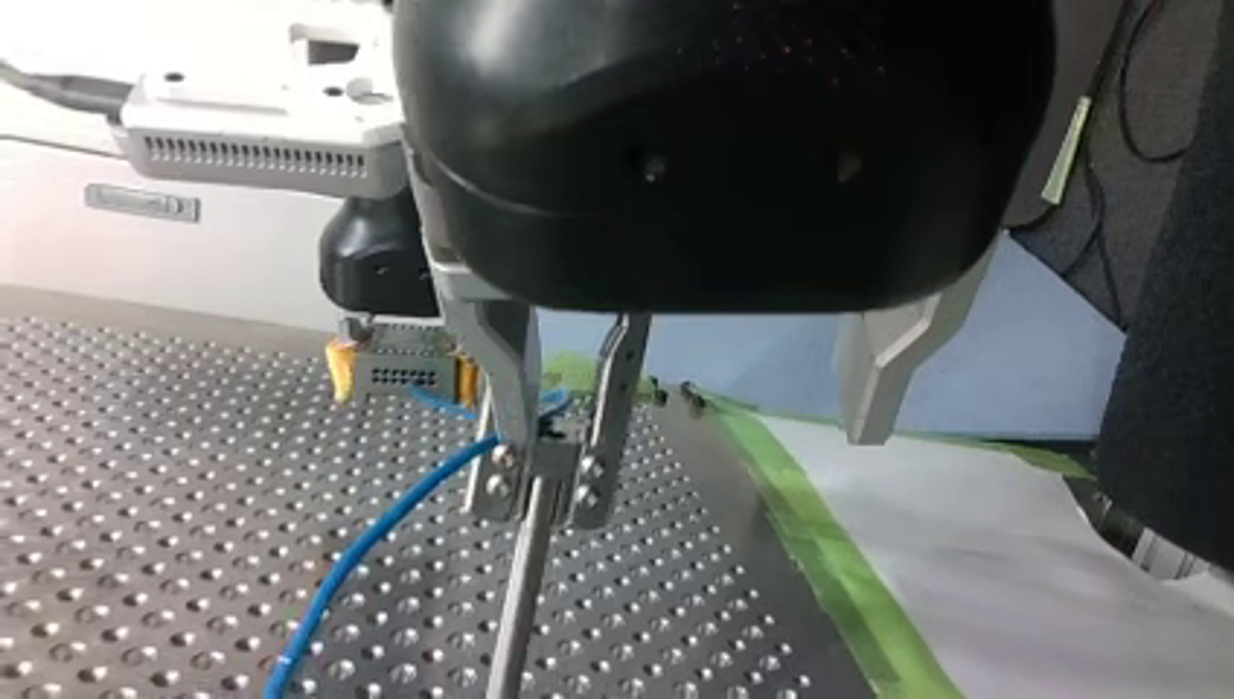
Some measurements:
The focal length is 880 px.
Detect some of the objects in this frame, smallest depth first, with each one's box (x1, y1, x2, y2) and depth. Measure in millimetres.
- green tape: [713, 402, 960, 699], 380 mm
- white paper sheet: [763, 419, 1234, 699], 524 mm
- green tape: [1042, 96, 1091, 207], 1078 mm

